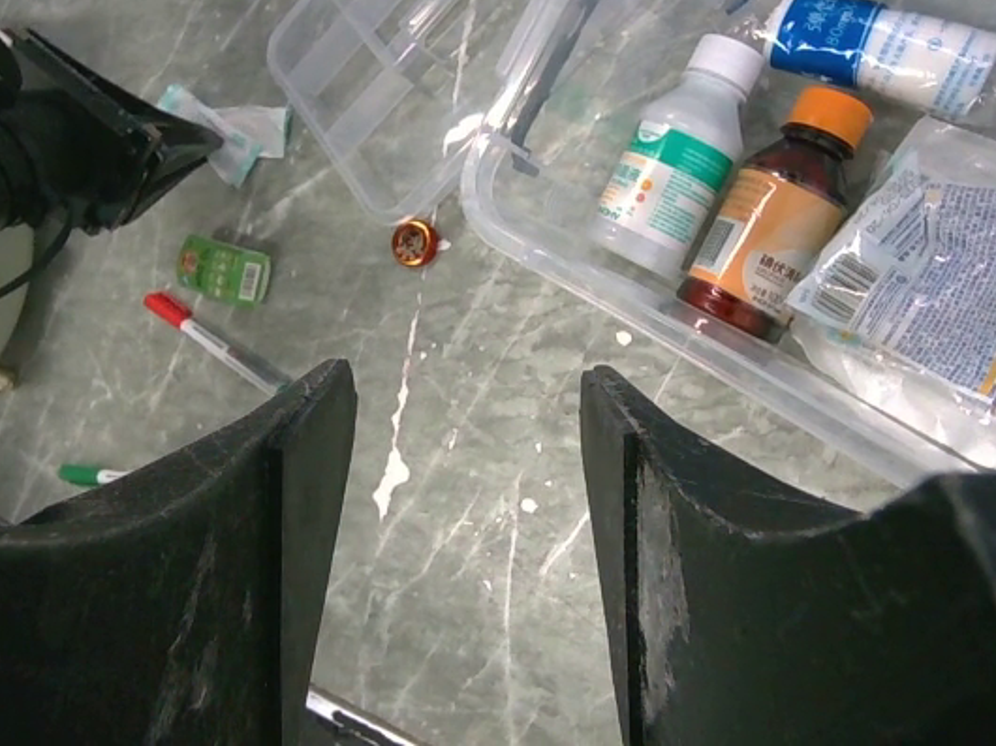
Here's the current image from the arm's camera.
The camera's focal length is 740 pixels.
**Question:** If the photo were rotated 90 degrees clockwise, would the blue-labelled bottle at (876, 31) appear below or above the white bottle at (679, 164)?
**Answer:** below

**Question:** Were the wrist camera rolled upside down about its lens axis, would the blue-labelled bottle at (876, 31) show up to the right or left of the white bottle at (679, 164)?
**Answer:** left

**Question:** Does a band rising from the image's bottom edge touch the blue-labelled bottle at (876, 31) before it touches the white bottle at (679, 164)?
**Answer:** no

